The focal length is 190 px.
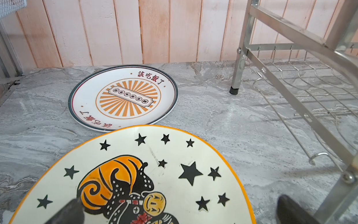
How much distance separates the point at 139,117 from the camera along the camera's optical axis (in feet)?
1.01

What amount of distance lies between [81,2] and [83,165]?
323mm

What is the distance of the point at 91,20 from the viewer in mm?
408

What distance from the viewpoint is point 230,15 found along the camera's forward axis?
450 millimetres

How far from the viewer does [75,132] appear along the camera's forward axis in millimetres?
290

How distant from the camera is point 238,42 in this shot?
0.49 metres

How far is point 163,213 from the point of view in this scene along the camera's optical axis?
0.20 m

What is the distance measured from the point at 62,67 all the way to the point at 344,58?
1.669 ft

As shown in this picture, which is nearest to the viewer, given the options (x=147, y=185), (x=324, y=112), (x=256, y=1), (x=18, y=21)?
(x=147, y=185)

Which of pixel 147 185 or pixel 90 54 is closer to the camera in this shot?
pixel 147 185

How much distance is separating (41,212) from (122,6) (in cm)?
36.6

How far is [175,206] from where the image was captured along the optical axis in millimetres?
209

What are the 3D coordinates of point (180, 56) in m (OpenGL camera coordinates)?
(0.003, 0.132, -0.487)

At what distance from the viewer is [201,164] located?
0.780 ft

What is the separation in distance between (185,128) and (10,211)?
8.61 inches

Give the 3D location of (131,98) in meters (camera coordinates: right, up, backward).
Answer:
(-0.084, 0.024, -0.344)

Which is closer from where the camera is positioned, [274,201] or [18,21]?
[274,201]

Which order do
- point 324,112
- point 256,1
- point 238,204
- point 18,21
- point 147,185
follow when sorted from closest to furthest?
point 238,204 → point 147,185 → point 256,1 → point 324,112 → point 18,21

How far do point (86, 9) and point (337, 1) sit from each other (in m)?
0.60

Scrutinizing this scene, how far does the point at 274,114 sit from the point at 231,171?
16.8 centimetres

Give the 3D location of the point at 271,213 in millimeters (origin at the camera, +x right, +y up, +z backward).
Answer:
(99, -101, -219)

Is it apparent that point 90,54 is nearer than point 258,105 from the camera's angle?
No

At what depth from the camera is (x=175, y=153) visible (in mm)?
251
